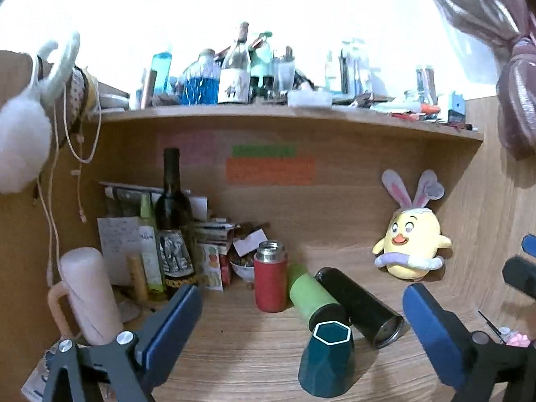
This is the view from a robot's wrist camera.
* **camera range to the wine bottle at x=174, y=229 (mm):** 376
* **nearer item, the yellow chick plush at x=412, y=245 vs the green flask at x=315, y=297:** green flask
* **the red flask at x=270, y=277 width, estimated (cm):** 5.9
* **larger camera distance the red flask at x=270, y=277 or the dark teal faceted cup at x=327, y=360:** red flask
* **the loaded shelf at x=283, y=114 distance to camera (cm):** 34.3
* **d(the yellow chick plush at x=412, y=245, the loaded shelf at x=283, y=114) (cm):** 39.8
